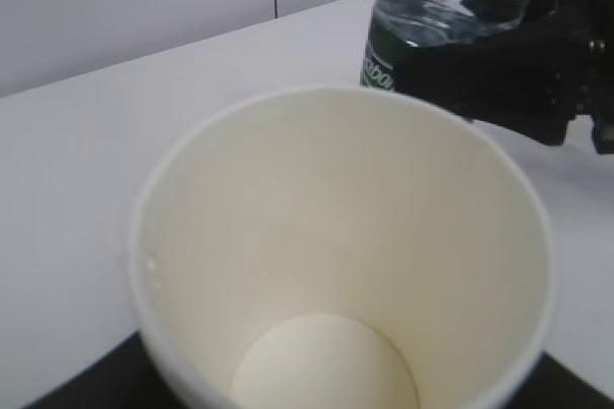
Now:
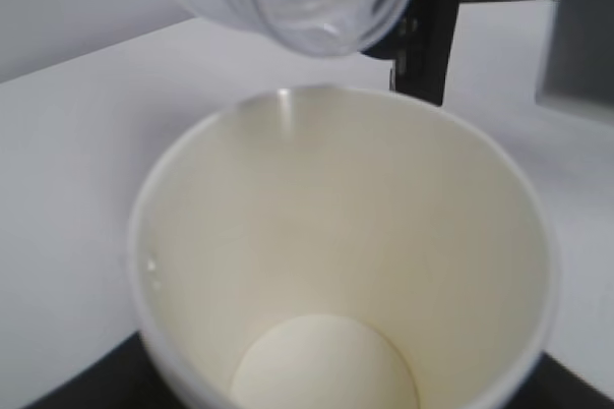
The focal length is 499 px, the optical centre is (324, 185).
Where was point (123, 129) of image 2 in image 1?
[154, 130]
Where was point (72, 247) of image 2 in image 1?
[105, 234]
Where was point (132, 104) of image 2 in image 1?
[163, 107]
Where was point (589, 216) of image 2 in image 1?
[589, 230]
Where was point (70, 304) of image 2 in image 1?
[102, 284]
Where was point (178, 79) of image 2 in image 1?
[206, 87]
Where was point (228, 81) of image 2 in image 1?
[252, 90]
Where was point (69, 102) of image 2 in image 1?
[105, 103]
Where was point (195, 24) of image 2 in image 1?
[223, 37]
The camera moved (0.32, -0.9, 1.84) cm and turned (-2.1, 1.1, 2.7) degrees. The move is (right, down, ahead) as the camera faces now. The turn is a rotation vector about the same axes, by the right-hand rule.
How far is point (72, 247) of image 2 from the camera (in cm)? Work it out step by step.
Match in image 1: (105, 234)
Lens distortion: small
With the camera's turn undone = (105, 234) rotated by (2.1, -1.1, -2.7) degrees = (96, 226)
Shift in x = 96 - 72 = 24 px
Pixels from centre = 96 - 324 = -228 px
Depth = (focal length · move right - pixels from centre · move ahead) / shift = (499 · 0.32 - (-228) · 1.84) / 24 = (159.68 - (-419.52)) / 24 = 579.2 / 24 = 24.1 cm
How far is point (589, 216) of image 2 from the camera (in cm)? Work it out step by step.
Match in image 1: (589, 230)
Lens distortion: small
With the camera's turn undone = (589, 230) rotated by (2.1, -1.1, -2.7) degrees = (578, 199)
Shift in y = 199 - 216 = -17 px
Pixels from centre = 199 - 185 = 14 px
Depth = (focal length · move down - pixels from centre · move ahead) / shift = (499 · (-0.9) - 14 · 1.84) / (-17) = (-449.1 - 25.76) / (-17) = -474.86 / (-17) = 27.9 cm
